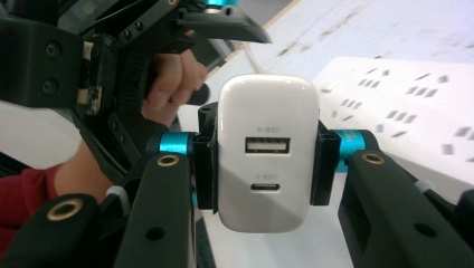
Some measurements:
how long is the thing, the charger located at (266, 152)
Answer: about 6.0 cm
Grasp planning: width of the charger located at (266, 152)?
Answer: about 3.5 cm
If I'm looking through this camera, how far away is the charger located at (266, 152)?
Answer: about 9.0 cm
